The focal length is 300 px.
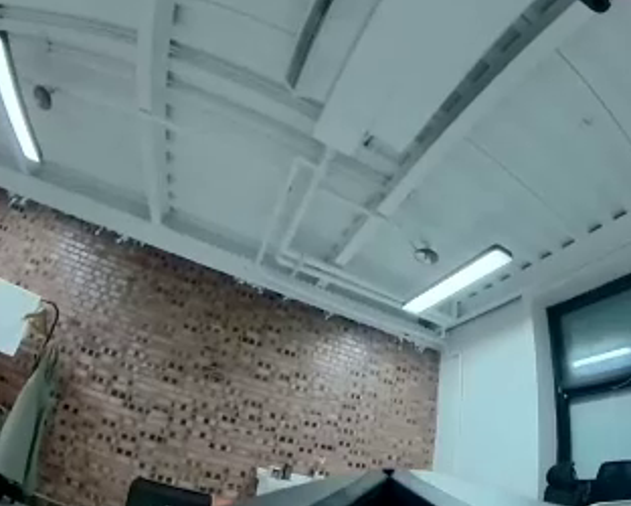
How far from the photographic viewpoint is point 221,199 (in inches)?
112.24

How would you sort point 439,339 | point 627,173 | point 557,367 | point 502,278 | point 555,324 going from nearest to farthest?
point 627,173, point 557,367, point 555,324, point 502,278, point 439,339

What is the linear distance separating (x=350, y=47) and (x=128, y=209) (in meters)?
2.630

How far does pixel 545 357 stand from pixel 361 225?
1.969 meters

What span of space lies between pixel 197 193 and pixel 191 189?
6.5 cm

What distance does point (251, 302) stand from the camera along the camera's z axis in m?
2.918

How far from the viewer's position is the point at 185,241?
299.5 centimetres

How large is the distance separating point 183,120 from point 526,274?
123.44 inches

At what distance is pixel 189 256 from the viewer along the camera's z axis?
293.3 cm

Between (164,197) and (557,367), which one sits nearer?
(557,367)

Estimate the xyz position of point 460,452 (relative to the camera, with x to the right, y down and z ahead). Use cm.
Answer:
(134.1, 187.9, 225.5)

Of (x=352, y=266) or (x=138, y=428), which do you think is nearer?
(x=138, y=428)

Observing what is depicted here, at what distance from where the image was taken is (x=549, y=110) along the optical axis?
4.664ft

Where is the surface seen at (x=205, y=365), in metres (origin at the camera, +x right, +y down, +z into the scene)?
(-0.974, 0.918, 2.489)

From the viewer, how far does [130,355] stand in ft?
7.681

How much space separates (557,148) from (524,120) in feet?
0.993

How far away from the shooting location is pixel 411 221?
2449mm

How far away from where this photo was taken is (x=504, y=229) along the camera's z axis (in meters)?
2.180

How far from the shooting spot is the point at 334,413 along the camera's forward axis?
2570 millimetres

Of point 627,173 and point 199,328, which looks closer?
point 627,173

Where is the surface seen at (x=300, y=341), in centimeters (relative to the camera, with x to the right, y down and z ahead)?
(-16.2, 83.3, 286.1)

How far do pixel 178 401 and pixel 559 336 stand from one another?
3413mm

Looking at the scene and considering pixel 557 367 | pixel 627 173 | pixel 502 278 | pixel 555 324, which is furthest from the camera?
pixel 502 278
